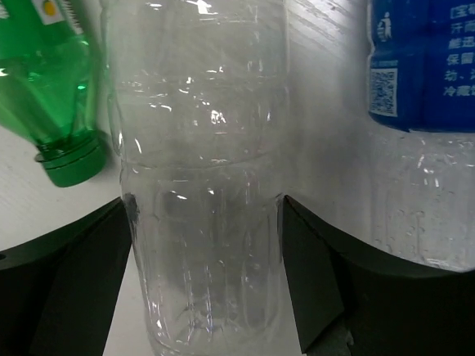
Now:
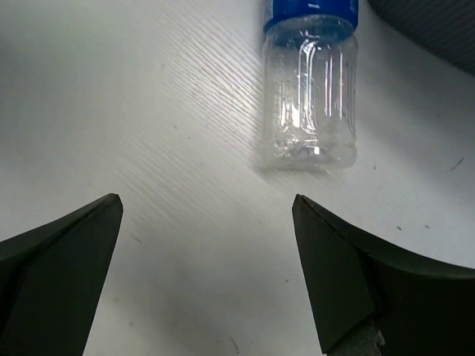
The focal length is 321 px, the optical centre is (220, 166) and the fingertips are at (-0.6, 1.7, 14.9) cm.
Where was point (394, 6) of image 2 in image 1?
out of view
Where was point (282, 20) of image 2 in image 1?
[423, 130]
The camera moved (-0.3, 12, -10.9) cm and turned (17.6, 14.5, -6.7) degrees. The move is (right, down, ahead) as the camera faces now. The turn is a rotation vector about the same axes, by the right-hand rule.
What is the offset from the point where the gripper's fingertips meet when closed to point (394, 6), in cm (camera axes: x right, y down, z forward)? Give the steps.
Same point in image 1: out of view, so can't triangulate
Depth ≈ 23.4 cm
Right of the camera ≈ 12.9 cm
Down from the camera ≈ -11.8 cm
From the fingertips = (right, down, depth) - fingertips = (12.9, -11.8, 23.4) - (-0.6, 1.7, 14.9) = (13.5, -13.5, 8.5) cm
Between the fingers? no
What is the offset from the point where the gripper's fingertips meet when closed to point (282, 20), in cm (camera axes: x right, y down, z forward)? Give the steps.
Same point in image 1: (423, 130)
Lens distortion: small
With the camera's turn undone = (423, 130) rotated by (-17.6, -14.5, 6.7) degrees = (323, 246)
Shift in y = 246 - 20 = 226 px
Pixels from centre = 246 - 166 = 80 px
Depth = (focal length · move down - pixels from centre · move ahead) / shift = (321 · 12 - 80 · (-10.9)) / 226 = (3852 - (-872)) / 226 = 4724 / 226 = 20.9 cm
Right of the camera = (x - centre x) · depth / focal length = (282 - 220) · 20.9 / 321 = 4.0 cm
Down from the camera = (y - centre y) · depth / focal length = (20 - 166) · 20.9 / 321 = -9.5 cm
From the fingertips = (right, down, depth) - fingertips = (4.0, -9.5, 20.9) - (-0.6, 1.7, 14.9) = (4.6, -11.2, 6.0) cm
Between the fingers? no
